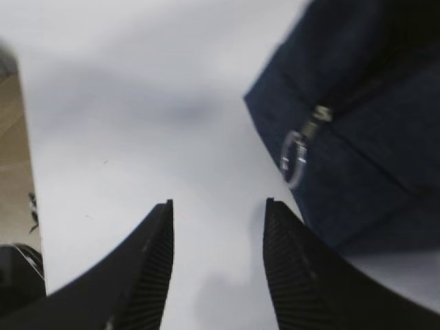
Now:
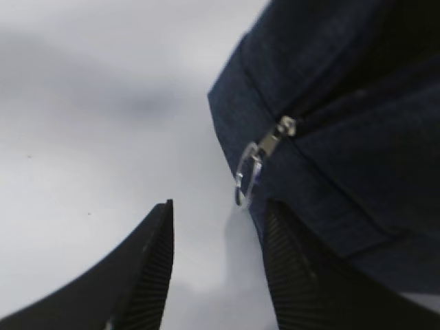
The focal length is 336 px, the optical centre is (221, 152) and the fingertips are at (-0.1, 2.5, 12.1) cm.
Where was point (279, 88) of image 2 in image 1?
[312, 84]
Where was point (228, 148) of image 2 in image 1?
[269, 138]
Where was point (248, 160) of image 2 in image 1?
[291, 146]
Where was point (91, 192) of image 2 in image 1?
[152, 186]
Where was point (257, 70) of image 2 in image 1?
[293, 73]
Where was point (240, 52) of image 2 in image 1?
[276, 60]
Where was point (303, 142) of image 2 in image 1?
[338, 125]
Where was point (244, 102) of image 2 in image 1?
[282, 99]
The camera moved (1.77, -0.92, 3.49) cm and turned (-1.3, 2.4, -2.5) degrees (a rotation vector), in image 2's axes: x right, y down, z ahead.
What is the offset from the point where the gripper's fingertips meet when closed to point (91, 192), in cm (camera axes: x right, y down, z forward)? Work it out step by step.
Same point in image 1: (152, 186)
Lens distortion: small
With the camera's turn undone = (152, 186) rotated by (1.3, -2.4, 2.5) degrees = (136, 175)
Disparity in x = 136 − 91 = 45 px
Pixels from centre = 136 − 221 = -85 px
Depth = (focal length × move right − pixels from centre × move ahead) / disparity = (336 × 1.77 − (-85) × 3.49) / 45 = (594.72 − (-296.65)) / 45 = 891.37 / 45 = 19.8 cm
Right of the camera = (x − centre x) × depth / focal length = (91 − 221) × 19.8 / 336 = -7.7 cm
Down from the camera = (y − centre y) × depth / focal length = (192 − 152) × 19.8 / 336 = 2.4 cm
From the fingertips = (right, down, depth) − fingertips = (-7.7, 2.4, 19.8) − (-0.1, 2.5, 12.1) = (-7.6, -0.1, 7.7) cm
If I closed now, would that point be between the fingertips? no
